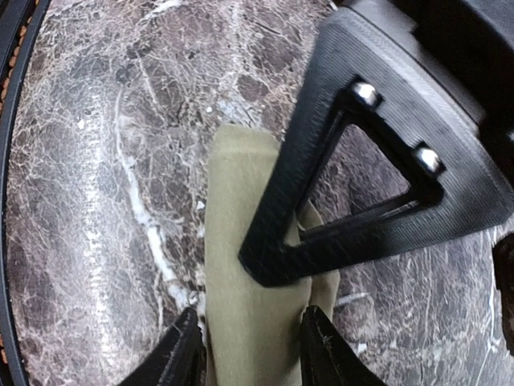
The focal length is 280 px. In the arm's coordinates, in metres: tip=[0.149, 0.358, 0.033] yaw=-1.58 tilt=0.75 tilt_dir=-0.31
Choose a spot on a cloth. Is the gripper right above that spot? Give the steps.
Cloth: at (254, 319)
Spot straight below the gripper: (250, 332)
Error right in the image ≈ -0.003 m
Error up in the image ≈ 0.008 m
Image right, in the arm's axes = (cos(yaw), sin(yaw)) = (cos(-1.58), sin(-1.58)) = (-0.009, -1.000)
Image up, in the arm's axes = (-sin(yaw), cos(yaw)) = (1.000, -0.009)
Move = error right × image right + error up × image up = -0.003 × (-0.009, -1.000) + 0.008 × (1.000, -0.009) = (0.008, 0.003) m
New position = tip + move = (0.149, 0.358) + (0.008, 0.003) = (0.157, 0.361) m
Length of the move = √(0.008² + 0.003²) = 0.009 m
Lined up (within 0.02 m)? 0.009 < 0.02, so yes
